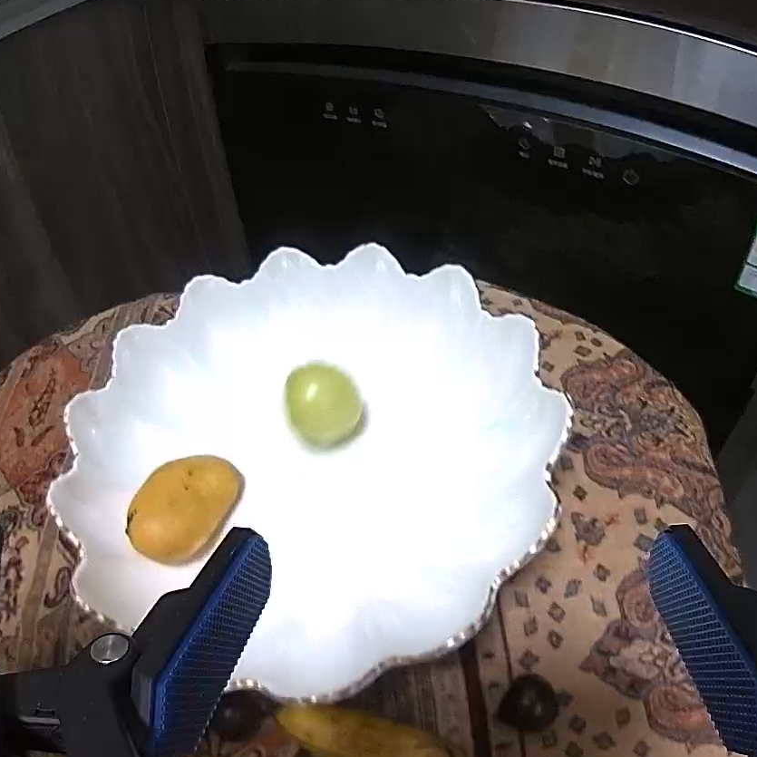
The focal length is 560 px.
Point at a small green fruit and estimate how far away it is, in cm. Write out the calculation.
Position in the image: (321, 404)
Edges: (309, 363), (337, 448)
Span in the image = √((337 - 309)² + (448 - 363)²) = 89 px
Actual span ≈ 5.2 cm
Depth = focal length · actual span / span in the image = 560 · 5.2 / 89 = 32.7 cm
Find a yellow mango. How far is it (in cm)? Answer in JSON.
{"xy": [182, 508], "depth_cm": 26.8}
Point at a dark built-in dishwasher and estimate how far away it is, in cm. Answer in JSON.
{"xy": [540, 182], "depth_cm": 40.8}
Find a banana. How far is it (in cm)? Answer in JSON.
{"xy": [379, 743], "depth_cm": 20.6}
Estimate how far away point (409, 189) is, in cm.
47.7
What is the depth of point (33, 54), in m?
0.33
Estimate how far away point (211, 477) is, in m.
0.29
